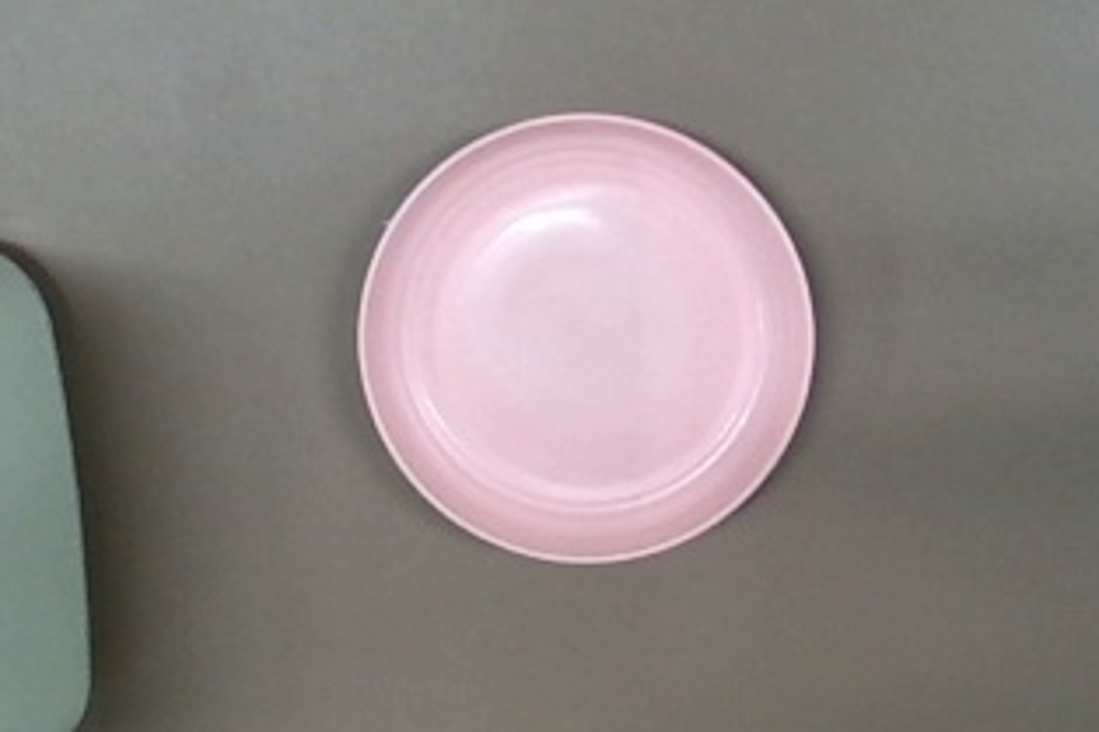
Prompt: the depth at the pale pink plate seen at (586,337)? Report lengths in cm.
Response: 61.6 cm

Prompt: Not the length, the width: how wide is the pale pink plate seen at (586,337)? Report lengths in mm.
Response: 203 mm

